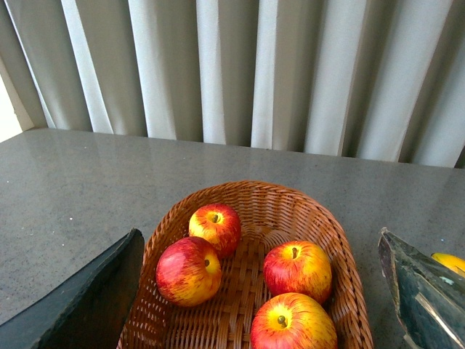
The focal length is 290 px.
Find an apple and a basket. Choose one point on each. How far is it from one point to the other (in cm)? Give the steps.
Apple: at (187, 278), depth ≈ 29.0 cm
Basket: at (277, 214), depth ≈ 44.4 cm
Gap across the image ≈ 12.2 cm
Depth gap = 44.4 − 29.0 = 15.4 cm
Distance = √(gap across the image² + depth gap²) = √(12.2² + 15.4²) = 19.6 cm
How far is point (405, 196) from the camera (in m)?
0.547
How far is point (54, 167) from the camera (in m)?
0.640
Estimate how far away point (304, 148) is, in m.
0.720
